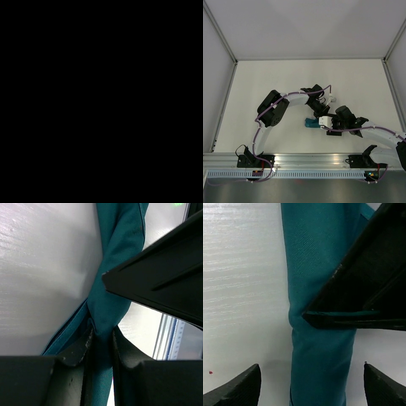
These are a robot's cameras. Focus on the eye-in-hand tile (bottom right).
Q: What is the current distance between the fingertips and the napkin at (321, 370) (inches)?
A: 0.3 inches
